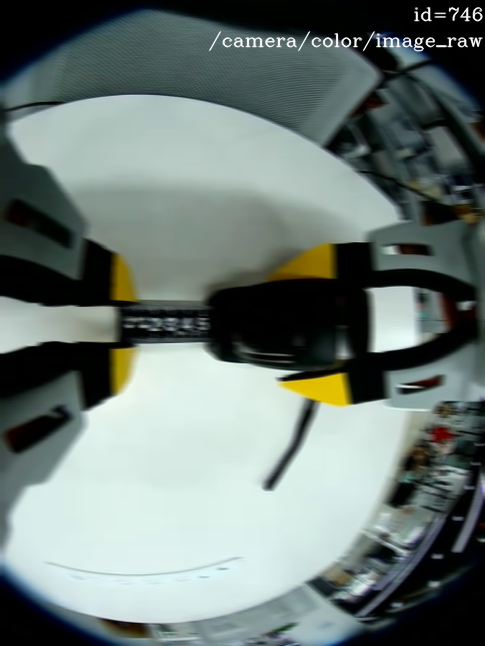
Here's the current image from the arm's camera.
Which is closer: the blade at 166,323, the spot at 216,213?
the blade at 166,323
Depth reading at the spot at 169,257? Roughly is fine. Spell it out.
five inches
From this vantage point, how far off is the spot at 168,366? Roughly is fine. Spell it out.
five inches
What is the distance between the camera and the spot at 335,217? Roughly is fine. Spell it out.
eight inches
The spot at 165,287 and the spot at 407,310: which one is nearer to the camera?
the spot at 165,287
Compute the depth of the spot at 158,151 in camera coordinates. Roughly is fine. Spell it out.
five inches
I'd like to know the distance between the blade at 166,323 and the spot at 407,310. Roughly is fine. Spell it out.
sixteen inches
